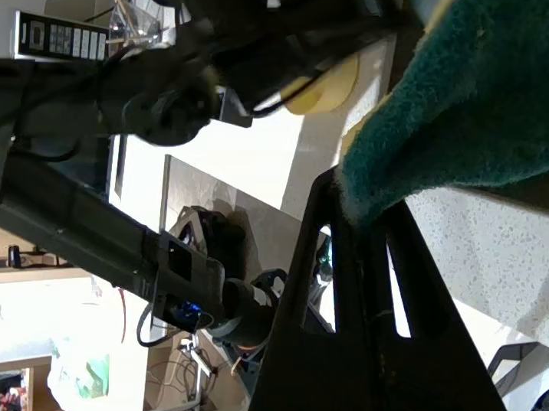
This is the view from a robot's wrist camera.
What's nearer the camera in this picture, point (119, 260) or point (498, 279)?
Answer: point (498, 279)
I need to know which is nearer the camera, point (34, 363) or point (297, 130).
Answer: point (297, 130)
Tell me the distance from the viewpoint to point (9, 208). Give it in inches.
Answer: about 17.9 inches
